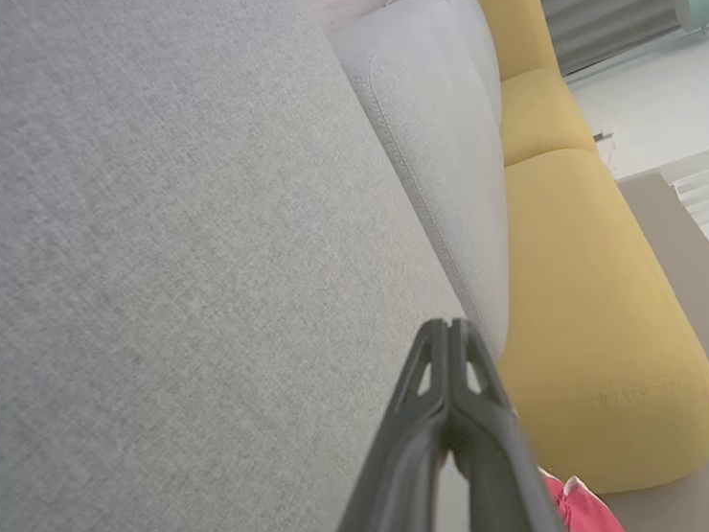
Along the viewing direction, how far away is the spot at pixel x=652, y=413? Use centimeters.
68.0 centimeters
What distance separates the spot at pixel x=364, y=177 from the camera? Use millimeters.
357 millimeters
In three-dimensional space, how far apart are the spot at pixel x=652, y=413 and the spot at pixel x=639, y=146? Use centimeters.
167.0 centimeters
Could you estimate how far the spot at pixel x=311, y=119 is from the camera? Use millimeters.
311 millimeters
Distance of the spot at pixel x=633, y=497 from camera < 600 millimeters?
no
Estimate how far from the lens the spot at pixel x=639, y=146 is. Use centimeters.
192.8 centimeters
